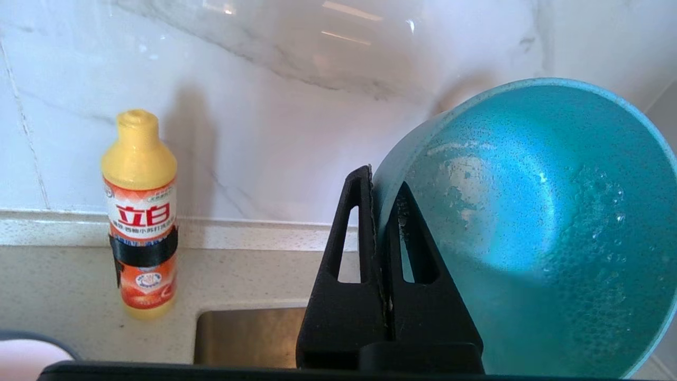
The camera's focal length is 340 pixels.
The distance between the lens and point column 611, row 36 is 0.438 m.
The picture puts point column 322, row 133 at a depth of 0.416 m.
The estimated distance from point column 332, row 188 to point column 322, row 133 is 0.085 m.
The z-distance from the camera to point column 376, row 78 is 0.391 m.
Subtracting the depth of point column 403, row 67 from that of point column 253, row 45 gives -0.055 m.
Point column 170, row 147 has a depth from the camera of 0.379 m.
